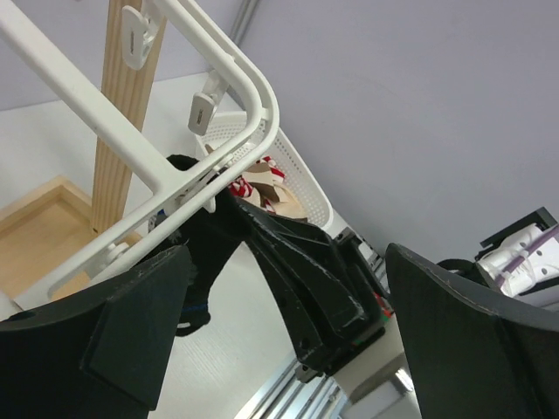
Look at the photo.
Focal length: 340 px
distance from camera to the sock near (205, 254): 289 millimetres
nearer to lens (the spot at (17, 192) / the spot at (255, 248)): The spot at (255, 248)
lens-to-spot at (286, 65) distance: 901 millimetres
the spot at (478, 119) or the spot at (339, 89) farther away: The spot at (339, 89)
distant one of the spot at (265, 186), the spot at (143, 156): The spot at (265, 186)
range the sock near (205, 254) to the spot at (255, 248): 67 millimetres
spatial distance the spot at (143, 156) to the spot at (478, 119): 699 millimetres
